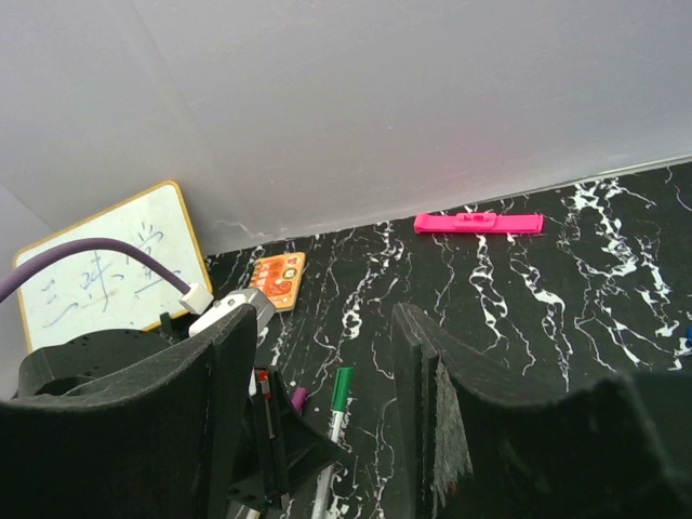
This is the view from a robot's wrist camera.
- Checking: how far is pixel [537, 237] from my camera right now?
- It's about 49.7 cm away.
- Roughly how far is pixel [608, 287] from pixel [537, 237] in the actual scene?
- Estimated: 10.1 cm.
- Would you say pixel [653, 184] or pixel [608, 287] is farther from the camera?
- Pixel [653, 184] is further away.
- At what distance from the camera does pixel [423, 363] appear?
- Roughly 10.0 cm from the viewpoint.
- Work out how far pixel [48, 375] is from the camera's viewpoint.
- Around 19.7 cm.
- distance pixel [423, 363] and pixel [48, 375]
- 18.7 cm or so.
- How far does the camera sit from pixel [76, 215]?
- That's 75.4 cm.
- So how far away from us is pixel [440, 20] in this picture?
- Its depth is about 45.0 cm.
